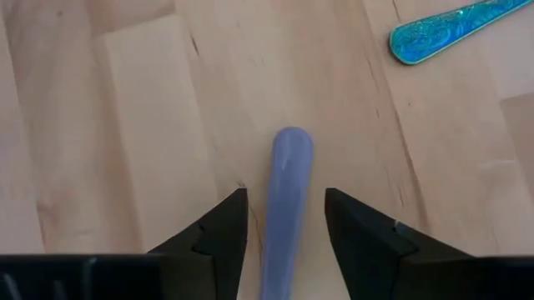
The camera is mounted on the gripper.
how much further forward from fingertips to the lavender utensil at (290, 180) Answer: ~14 mm
